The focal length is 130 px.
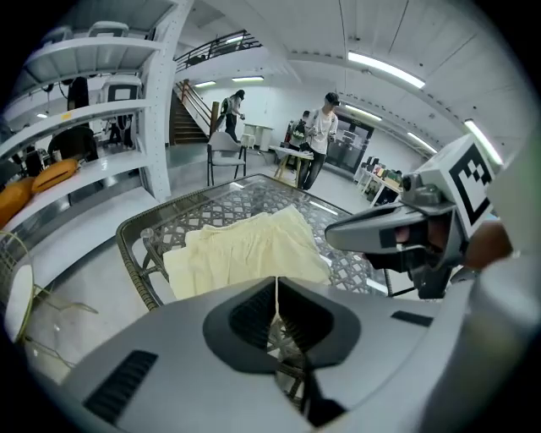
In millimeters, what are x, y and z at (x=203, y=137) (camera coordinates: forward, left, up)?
(3491, 2274, 2564)

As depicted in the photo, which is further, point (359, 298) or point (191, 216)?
point (191, 216)

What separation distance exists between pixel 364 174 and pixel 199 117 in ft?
20.365

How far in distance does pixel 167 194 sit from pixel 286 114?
12.812 ft

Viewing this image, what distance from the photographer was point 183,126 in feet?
9.186

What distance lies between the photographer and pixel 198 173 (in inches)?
69.58

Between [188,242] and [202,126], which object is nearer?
[188,242]

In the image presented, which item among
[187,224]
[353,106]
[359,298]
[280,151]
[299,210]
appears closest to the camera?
[359,298]

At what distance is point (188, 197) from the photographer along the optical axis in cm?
35.0

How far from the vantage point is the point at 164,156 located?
3.525ft

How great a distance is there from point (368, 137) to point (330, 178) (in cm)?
272.4

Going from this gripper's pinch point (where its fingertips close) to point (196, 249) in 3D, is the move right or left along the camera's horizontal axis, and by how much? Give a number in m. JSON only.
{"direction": "left", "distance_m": 0.137}

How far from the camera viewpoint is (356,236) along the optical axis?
10.8cm

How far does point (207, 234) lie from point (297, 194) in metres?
0.435

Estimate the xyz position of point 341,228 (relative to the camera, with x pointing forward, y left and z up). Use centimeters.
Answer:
(12.0, -6.9, -1.3)

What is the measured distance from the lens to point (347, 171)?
16.866 feet

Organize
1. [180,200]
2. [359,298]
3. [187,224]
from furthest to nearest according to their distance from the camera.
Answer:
[180,200] → [187,224] → [359,298]

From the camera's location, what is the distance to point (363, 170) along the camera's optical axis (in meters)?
4.120

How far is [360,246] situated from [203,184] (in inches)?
82.71

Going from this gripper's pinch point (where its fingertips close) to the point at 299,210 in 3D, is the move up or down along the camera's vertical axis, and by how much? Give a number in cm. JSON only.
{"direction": "up", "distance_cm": 7.4}

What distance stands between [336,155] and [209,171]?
555.5cm

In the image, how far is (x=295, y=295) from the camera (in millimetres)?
79

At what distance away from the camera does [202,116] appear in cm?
327.9

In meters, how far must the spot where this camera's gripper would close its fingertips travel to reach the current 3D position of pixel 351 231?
0.077

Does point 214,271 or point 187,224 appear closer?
point 214,271

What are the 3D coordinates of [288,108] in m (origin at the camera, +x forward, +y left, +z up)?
(3.218, -0.477, 3.276)

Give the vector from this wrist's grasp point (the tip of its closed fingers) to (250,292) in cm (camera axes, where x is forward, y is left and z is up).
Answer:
(-2.9, 2.3, 0.0)
